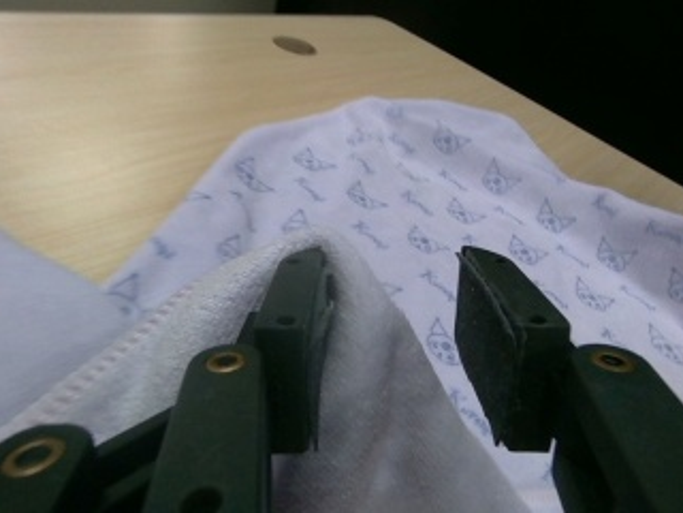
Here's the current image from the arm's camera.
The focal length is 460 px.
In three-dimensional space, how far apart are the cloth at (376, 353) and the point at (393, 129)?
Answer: Approx. 30.0 cm.
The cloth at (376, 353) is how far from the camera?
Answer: Approx. 10.1 cm.
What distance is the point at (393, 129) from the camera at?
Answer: Approx. 37.2 cm.
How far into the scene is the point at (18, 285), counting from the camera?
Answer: Approx. 18.8 cm.
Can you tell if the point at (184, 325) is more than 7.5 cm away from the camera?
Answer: Yes.
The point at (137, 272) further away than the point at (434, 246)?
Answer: No.
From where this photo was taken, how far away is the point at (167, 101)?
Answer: Approx. 33.8 cm.
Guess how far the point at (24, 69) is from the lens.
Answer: Approx. 31.8 cm.
